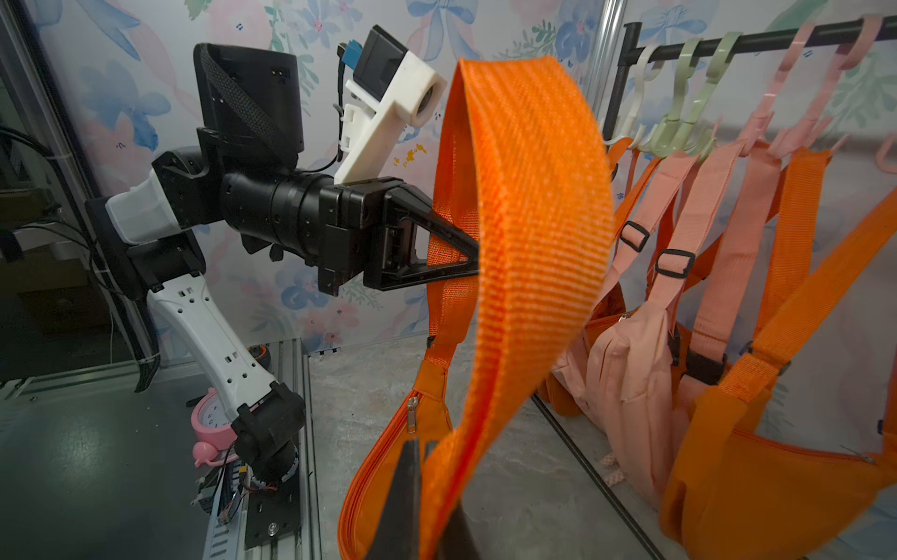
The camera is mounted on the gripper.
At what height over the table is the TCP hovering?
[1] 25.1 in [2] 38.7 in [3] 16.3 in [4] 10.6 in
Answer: 3
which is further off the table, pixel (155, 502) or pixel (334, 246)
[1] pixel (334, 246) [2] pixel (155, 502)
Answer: 1
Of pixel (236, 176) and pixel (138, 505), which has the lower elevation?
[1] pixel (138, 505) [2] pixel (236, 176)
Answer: 1
